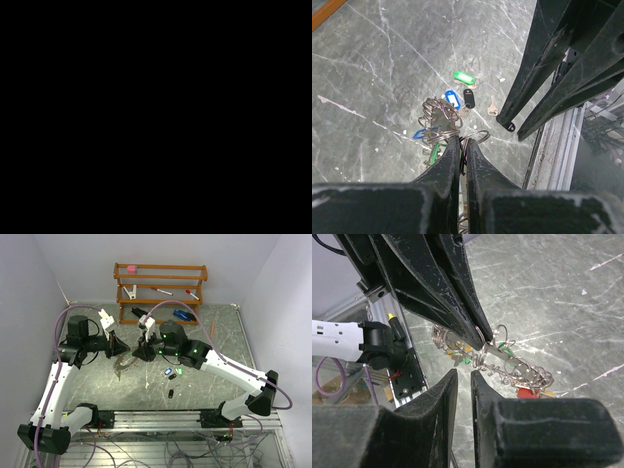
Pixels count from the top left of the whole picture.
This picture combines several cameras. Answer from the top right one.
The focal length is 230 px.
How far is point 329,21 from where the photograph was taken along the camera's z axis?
48.9 cm

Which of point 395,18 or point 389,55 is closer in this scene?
point 389,55

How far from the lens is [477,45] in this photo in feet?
1.849

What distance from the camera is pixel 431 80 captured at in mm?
494

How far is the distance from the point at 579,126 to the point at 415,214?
22.66 inches

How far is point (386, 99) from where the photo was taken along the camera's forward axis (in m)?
0.452

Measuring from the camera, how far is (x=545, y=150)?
497 millimetres

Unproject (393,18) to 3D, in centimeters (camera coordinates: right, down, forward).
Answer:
(-17.7, -23.4, 53.4)

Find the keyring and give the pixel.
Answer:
(439, 115)

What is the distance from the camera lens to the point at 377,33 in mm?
506

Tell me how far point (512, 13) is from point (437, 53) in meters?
0.270

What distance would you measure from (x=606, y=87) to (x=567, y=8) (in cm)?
6.7

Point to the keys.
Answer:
(469,96)

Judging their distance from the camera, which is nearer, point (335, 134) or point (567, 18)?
point (567, 18)

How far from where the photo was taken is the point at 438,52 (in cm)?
52.7

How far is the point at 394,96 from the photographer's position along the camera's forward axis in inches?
18.11

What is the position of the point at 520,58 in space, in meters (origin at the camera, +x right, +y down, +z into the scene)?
(0.134, -0.151, 0.581)

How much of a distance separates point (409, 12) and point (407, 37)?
0.256 feet

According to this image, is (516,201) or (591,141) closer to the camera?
(516,201)
